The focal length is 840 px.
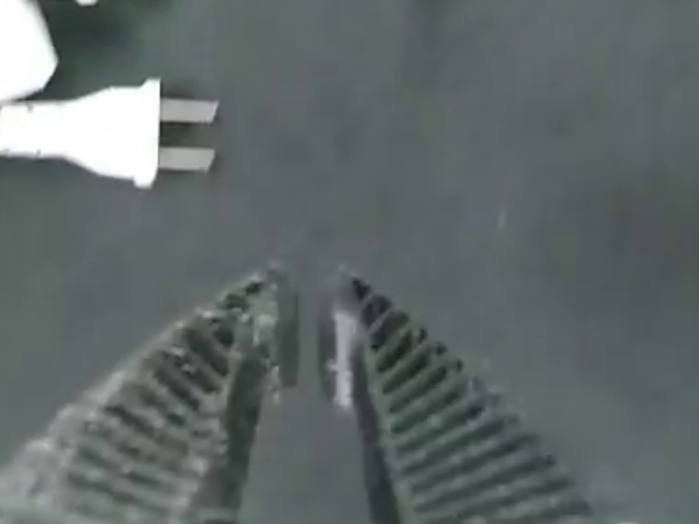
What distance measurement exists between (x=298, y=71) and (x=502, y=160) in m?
0.061

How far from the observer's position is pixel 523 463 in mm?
93

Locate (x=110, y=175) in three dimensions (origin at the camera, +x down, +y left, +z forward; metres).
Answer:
(-0.023, 0.064, 0.225)

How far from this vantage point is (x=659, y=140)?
230 mm

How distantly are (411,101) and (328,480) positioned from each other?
0.374 feet

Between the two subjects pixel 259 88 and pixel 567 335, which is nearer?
pixel 259 88

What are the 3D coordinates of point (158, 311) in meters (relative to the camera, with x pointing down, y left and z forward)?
(0.013, 0.053, 0.238)

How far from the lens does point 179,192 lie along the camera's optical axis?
0.228 metres

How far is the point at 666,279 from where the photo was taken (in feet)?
0.796

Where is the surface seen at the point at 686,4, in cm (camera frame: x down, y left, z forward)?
(-6.8, -9.0, 21.9)

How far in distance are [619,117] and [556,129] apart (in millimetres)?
18

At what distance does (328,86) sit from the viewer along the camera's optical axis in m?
0.221

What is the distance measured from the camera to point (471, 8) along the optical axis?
0.711 feet

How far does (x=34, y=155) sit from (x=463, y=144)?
0.111 metres

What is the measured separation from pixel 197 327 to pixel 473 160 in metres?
0.129

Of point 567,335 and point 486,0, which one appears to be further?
point 567,335

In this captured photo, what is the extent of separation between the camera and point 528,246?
0.779ft

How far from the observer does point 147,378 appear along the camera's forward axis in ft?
0.346

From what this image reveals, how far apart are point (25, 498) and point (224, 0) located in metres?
0.153

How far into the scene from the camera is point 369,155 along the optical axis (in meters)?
0.227
